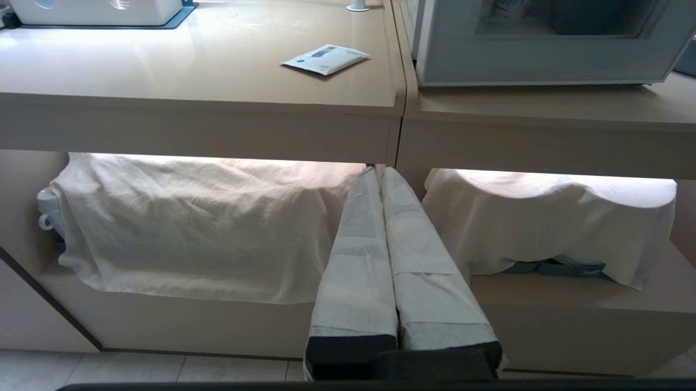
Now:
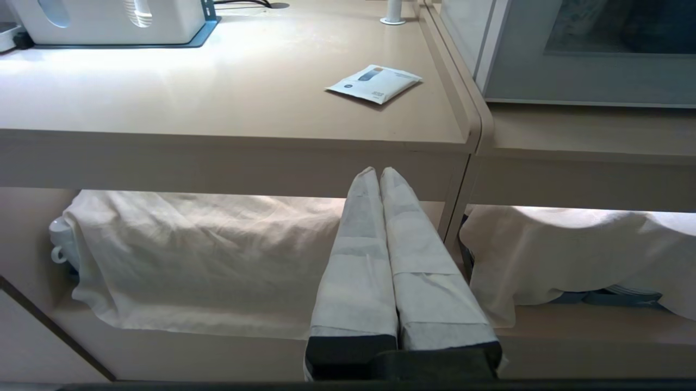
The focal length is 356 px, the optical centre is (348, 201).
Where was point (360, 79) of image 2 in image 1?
[313, 56]
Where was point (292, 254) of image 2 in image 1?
[261, 222]
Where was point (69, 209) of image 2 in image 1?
[56, 180]
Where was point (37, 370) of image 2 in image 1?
[28, 336]
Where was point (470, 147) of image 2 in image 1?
[398, 111]
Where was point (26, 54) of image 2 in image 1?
[14, 32]
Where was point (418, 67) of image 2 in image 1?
[369, 46]
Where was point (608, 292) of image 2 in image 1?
[557, 263]
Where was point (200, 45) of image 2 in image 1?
[175, 27]
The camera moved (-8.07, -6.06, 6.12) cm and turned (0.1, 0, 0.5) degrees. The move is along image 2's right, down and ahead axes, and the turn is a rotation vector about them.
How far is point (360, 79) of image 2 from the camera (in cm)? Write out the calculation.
Match in image 1: (313, 56)
Lens distortion: small
With the camera's turn undone = (313, 56) rotated by (-0.1, 0, -0.5) degrees = (312, 57)
Parallax in x = 312 - 360 = -48 px
Pixels from centre = 312 - 348 = -36 px
Depth = (focal length · move right - pixels from centre · move ahead) / parallax = (356 · (-8.07) - (-36) · 6.12) / (-48) = (-2872.92 - (-220.32)) / (-48) = -2652.6 / (-48) = 55.3 cm
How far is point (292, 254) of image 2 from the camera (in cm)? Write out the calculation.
Match in image 1: (261, 222)
Lens distortion: small
With the camera's turn undone = (261, 222) rotated by (-0.1, 0, -0.5) degrees = (261, 223)
Parallax in x = 261 - 292 = -31 px
Pixels from centre = 261 - 348 = -87 px
Depth = (focal length · move right - pixels from centre · move ahead) / parallax = (356 · (-8.07) - (-87) · 6.12) / (-31) = (-2872.92 - (-532.44)) / (-31) = -2340.48 / (-31) = 75.5 cm
